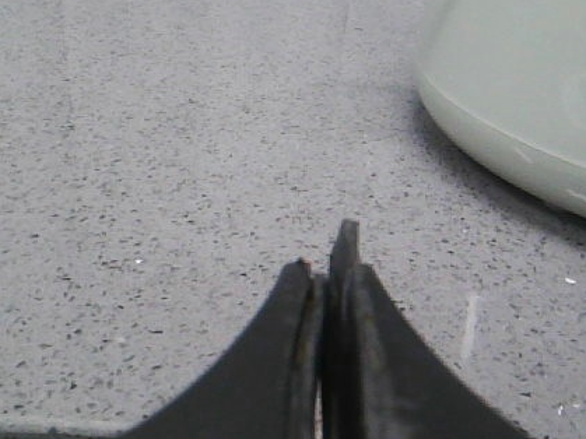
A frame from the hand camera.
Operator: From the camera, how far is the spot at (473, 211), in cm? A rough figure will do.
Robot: 29 centimeters
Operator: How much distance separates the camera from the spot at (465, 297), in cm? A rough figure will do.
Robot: 24 centimeters
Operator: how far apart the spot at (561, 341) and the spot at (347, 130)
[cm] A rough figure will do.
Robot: 16 centimeters
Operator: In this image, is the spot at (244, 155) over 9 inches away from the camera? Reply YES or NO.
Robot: YES
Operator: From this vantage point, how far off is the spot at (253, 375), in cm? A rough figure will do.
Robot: 8 centimeters
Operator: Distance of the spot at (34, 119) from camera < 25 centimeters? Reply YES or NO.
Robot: NO
